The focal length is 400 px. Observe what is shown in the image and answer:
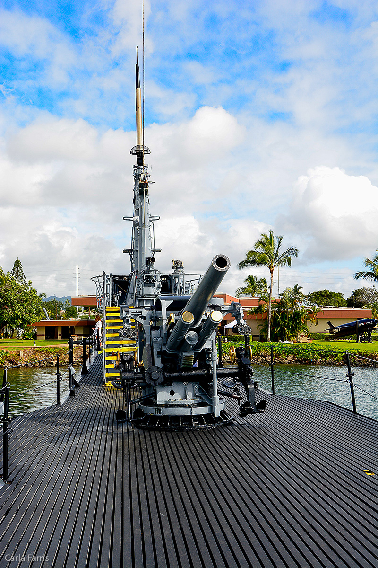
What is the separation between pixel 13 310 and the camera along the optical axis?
31.9m

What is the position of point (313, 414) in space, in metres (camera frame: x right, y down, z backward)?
(2.31, 2.41, -7.36)

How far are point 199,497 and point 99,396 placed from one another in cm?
585

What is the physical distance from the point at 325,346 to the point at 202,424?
20.2 metres

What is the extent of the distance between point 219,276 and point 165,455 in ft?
8.11

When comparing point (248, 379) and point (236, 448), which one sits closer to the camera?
point (236, 448)

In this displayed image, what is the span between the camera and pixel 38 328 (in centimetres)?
4178

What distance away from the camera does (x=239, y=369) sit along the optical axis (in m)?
6.86

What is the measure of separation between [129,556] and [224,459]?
2208 millimetres

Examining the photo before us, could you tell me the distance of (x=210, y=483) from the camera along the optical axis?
4.27m

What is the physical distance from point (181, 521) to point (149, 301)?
943 cm

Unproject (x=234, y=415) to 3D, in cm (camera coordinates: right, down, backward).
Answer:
(82, 239, -723)

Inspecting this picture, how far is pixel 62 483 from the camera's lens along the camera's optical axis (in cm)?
429

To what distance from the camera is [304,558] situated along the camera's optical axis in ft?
9.60

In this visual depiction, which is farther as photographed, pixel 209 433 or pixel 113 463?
pixel 209 433

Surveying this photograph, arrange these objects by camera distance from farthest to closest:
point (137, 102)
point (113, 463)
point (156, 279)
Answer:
1. point (137, 102)
2. point (156, 279)
3. point (113, 463)

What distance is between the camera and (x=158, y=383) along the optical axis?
6.29 meters

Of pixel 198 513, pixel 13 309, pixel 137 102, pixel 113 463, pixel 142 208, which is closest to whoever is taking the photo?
pixel 198 513

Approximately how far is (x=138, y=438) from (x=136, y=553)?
2.93 m

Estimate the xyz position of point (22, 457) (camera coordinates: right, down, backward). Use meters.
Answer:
(-2.16, 2.24, -5.16)

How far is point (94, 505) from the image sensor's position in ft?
12.4

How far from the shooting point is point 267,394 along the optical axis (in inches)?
362

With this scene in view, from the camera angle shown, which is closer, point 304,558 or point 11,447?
point 304,558
